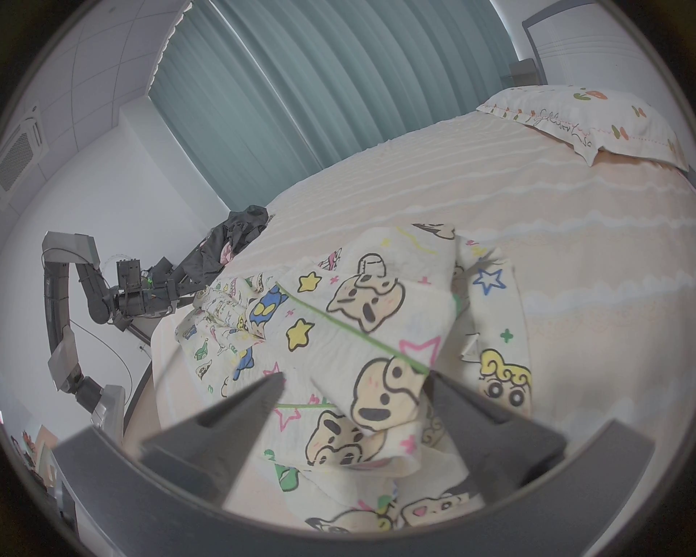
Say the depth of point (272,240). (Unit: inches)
That's 19.5 inches.
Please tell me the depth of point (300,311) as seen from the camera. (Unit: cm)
Estimated at 13.2 centimetres.
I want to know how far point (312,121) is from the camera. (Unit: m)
1.198 metres, roughly.
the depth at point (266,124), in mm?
I'd estimate 1280 millimetres.
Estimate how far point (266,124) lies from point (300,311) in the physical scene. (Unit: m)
Just about 1.916 metres.
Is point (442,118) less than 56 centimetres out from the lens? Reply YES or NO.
NO
